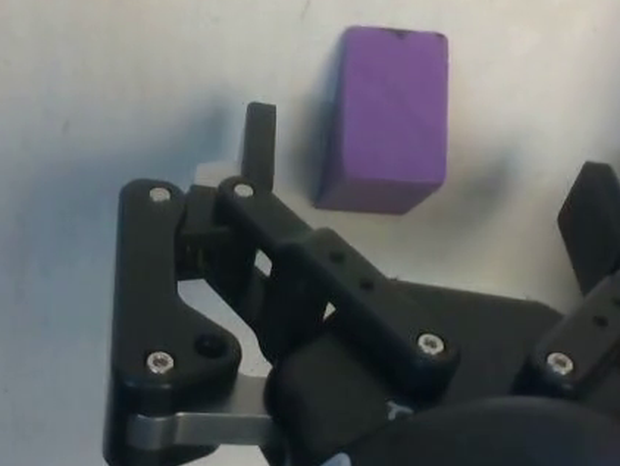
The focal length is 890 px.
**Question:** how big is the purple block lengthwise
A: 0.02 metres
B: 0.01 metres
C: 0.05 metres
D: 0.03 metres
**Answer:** C

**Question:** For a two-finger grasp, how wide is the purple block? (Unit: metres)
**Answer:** 0.03 metres

